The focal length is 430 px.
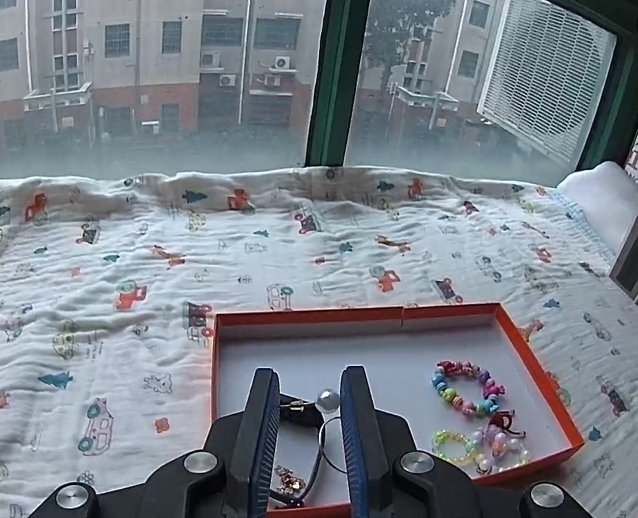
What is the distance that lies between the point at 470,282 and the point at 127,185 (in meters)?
0.47

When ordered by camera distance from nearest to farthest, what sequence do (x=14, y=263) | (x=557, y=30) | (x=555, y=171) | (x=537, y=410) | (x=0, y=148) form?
(x=537, y=410), (x=14, y=263), (x=0, y=148), (x=557, y=30), (x=555, y=171)

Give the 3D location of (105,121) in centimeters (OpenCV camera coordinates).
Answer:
(-28.5, -18.5, 50.2)

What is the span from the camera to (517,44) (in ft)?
1.99

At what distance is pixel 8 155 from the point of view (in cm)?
47.3

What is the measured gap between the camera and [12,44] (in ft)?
1.29

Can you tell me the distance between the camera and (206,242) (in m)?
0.50

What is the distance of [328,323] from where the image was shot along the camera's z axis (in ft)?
1.34

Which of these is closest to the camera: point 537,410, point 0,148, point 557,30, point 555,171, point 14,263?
point 537,410

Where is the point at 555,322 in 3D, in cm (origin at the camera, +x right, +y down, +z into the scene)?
(29.6, 7.8, 47.6)

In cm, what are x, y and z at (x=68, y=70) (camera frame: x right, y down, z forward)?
(-32.1, -24.5, 44.4)

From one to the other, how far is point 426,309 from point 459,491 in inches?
14.38

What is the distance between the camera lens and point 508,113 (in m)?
0.69

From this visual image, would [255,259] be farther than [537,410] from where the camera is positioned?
Yes

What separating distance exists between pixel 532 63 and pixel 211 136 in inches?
22.00

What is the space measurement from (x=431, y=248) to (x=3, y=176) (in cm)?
61.7

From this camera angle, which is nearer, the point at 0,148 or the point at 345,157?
the point at 0,148

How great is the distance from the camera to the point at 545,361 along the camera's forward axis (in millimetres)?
419

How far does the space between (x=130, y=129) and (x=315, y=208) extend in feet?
0.91

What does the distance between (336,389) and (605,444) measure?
283 mm

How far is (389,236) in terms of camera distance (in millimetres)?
568

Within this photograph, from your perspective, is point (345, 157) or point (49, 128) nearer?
point (49, 128)

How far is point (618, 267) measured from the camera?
0.56 m
